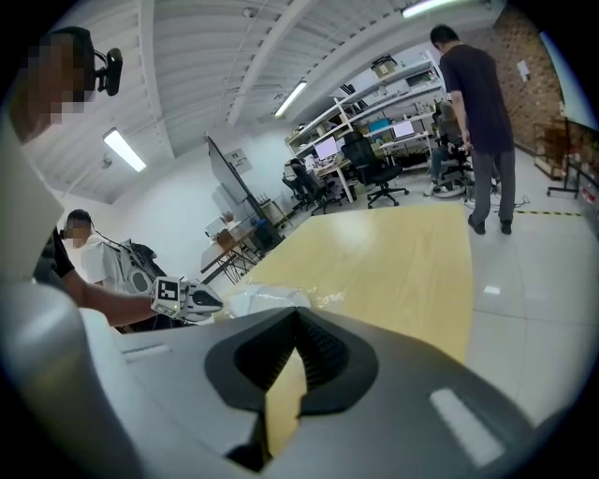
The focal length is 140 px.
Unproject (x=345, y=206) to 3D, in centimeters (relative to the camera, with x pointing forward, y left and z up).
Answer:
(252.7, -88.3, 57.6)

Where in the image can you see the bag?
(263,297)

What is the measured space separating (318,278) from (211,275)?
3147mm

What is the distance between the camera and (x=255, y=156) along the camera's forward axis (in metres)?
3.129

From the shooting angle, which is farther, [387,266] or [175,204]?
[175,204]

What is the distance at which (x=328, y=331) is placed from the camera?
0.257 feet

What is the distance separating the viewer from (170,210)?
2254 mm

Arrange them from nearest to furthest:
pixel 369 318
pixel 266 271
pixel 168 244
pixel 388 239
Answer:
1. pixel 369 318
2. pixel 388 239
3. pixel 266 271
4. pixel 168 244

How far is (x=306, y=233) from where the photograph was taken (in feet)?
1.943

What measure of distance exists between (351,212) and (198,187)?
324.1cm

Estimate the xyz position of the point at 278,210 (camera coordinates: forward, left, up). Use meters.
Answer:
(3.341, 0.482, 0.630)

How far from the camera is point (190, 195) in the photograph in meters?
2.470

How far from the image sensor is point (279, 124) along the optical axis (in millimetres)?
3539

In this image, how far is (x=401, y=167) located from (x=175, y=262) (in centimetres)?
423.7

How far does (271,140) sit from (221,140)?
4.491 ft

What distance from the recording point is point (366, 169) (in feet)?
5.637

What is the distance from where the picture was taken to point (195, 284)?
0.353m

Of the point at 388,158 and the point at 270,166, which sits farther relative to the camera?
the point at 270,166
